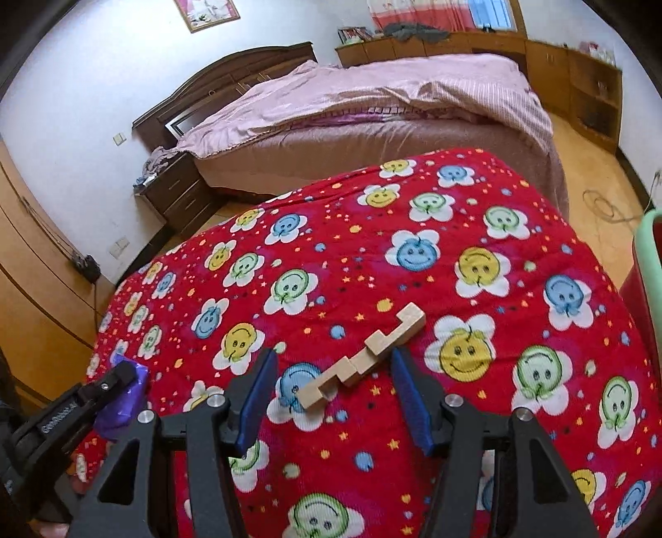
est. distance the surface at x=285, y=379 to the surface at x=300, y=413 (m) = 0.022
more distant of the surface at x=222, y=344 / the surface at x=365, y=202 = surface at x=365, y=202
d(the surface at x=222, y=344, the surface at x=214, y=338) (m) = 0.011
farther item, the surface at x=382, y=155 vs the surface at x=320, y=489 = surface at x=382, y=155
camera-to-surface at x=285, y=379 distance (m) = 0.135
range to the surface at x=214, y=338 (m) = 0.172
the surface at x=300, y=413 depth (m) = 0.120
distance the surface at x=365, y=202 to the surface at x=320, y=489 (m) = 0.208
